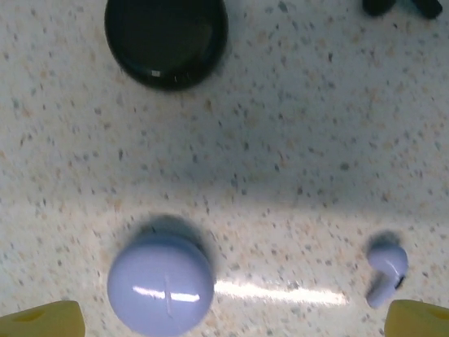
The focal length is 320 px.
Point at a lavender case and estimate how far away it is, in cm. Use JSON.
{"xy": [159, 285], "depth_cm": 14.0}
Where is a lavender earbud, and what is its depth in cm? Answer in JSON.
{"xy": [387, 273], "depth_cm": 14.4}
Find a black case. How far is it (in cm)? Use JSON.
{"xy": [167, 37], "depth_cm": 12.1}
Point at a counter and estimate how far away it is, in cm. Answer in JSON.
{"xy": [293, 163], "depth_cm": 14.7}
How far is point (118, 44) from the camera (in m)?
0.123
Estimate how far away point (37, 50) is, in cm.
14.3
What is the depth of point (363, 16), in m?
0.134
